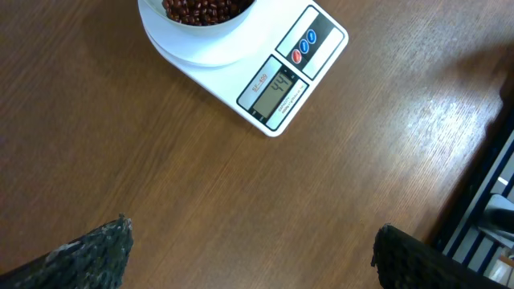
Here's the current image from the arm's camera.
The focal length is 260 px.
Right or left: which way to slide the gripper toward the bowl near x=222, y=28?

Going by the photo, left.

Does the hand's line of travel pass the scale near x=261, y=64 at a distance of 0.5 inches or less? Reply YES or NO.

NO

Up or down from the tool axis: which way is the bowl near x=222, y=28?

It's up in the gripper's frame.

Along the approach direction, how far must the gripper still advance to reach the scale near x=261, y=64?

8.9 inches forward.

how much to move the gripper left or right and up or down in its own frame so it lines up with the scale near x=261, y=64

Shift 0.2 inches right and 1.0 inches up.

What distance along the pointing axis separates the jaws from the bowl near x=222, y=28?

It's 7.5 inches.

